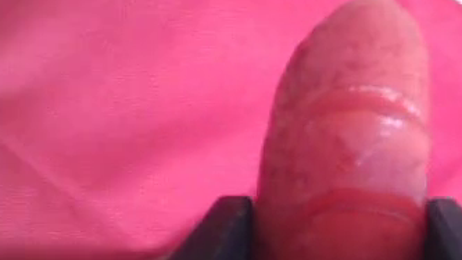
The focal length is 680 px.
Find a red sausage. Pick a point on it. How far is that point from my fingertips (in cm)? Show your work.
Where the fingertips would meet: at (341, 249), depth ≈ 12.0 cm
Red sausage: at (340, 223), depth ≈ 9.5 cm
Forward = object depth − fingertip depth = 9.5 − 12.0 = -2.5 cm
Right of the fingertips ≈ 0.0 cm
Down from the fingertips ≈ -1.1 cm
Total distance = √(forward² + right² + down²) = √((-2.5)² + 0.0² + (-1.1)²) = 2.7 cm
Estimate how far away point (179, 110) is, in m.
0.246
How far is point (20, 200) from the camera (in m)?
0.233
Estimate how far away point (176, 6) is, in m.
0.250
